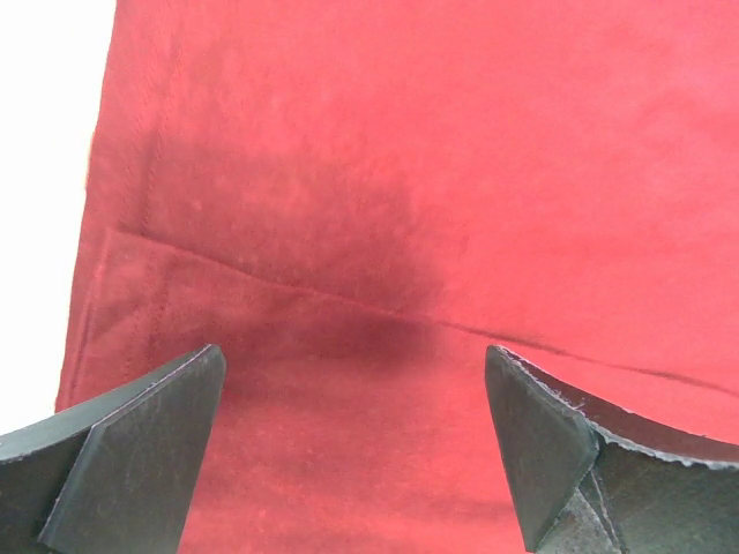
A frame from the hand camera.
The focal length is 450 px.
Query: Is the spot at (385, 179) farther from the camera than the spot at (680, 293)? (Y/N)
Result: N
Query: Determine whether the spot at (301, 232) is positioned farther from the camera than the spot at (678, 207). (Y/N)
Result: N
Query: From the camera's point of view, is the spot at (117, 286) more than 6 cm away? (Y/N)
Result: Y
